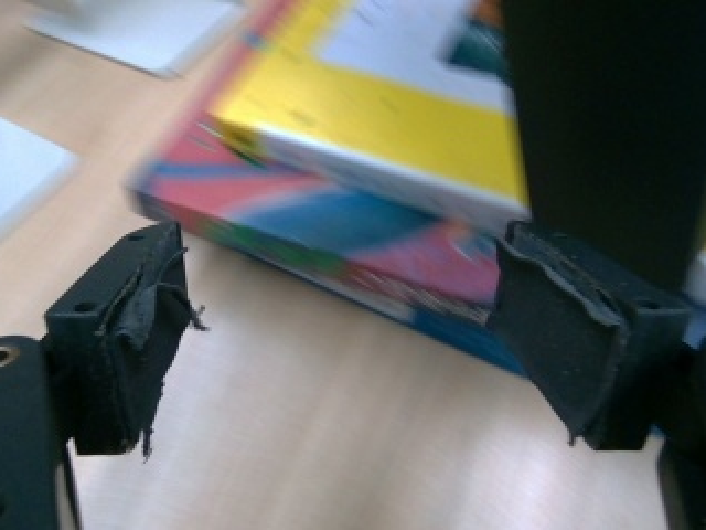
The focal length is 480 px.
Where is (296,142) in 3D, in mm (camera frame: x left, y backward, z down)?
(20, -167, -43)

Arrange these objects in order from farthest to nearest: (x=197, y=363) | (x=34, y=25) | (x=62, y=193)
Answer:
(x=34, y=25) > (x=62, y=193) > (x=197, y=363)

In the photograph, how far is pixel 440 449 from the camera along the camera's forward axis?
0.163m

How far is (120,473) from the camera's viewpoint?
0.156 metres

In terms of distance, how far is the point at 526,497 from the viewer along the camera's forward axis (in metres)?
0.156

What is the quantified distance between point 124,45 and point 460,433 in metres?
0.283

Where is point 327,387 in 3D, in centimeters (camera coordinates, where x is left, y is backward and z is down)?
(1.0, -17.3, 4.4)

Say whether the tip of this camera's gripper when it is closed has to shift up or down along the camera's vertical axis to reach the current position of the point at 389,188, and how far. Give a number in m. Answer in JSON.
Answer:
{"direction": "up", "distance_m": 0.028}

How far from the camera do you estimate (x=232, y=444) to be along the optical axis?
0.162 metres

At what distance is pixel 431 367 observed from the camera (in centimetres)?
17.8

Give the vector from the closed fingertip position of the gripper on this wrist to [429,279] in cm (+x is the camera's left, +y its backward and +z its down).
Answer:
(-2.3, -3.7, 0.2)

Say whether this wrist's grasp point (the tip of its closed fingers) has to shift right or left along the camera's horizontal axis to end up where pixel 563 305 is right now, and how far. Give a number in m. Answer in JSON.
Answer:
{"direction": "right", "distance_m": 0.034}

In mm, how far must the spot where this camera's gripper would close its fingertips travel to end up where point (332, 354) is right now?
75

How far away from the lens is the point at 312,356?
179 millimetres

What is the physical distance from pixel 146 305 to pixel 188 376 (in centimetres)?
10.3

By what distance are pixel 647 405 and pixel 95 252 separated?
204 millimetres

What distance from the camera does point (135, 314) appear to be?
76 millimetres

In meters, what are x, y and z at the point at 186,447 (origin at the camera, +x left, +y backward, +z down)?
(0.058, -0.161, 0.063)

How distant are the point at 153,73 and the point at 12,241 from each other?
12.4 centimetres

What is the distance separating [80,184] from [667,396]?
0.791ft

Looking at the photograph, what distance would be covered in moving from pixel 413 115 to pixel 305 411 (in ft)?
0.368

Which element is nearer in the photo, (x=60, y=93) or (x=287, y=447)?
(x=287, y=447)

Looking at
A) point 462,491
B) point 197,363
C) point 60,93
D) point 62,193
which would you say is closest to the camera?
point 462,491

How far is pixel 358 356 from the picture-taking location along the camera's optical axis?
179 millimetres

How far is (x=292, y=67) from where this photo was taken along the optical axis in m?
0.187

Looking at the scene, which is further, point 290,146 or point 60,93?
point 60,93

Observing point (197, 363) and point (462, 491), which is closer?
point (462, 491)
